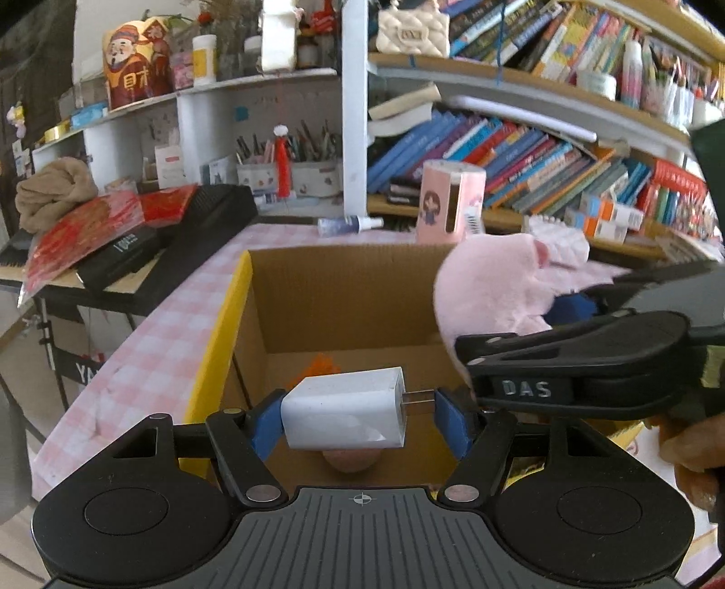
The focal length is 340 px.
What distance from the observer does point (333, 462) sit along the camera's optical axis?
23.0 cm

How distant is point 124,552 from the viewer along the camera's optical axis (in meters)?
0.035

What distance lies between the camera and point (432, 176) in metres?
0.385

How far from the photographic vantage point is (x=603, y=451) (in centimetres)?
6.6

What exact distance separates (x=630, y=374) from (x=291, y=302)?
0.910 ft

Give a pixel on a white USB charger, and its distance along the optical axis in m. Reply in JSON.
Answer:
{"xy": [345, 412], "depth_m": 0.121}

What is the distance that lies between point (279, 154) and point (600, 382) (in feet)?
2.047

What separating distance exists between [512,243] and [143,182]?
103.9cm

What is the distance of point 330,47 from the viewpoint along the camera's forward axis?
20.69 inches

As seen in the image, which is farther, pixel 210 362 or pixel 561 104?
pixel 561 104

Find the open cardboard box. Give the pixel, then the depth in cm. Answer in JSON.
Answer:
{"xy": [345, 290], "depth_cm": 30.9}

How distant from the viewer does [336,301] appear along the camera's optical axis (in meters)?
0.315

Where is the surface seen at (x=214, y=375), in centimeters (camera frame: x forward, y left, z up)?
(17.0, 8.2, -3.4)

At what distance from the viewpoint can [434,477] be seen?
0.236m

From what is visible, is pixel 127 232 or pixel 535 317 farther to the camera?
pixel 127 232

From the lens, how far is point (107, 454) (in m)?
0.062

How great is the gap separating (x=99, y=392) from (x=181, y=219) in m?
0.376

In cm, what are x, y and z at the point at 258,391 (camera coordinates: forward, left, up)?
(28.1, 9.3, -6.9)

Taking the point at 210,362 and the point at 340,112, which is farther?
the point at 340,112
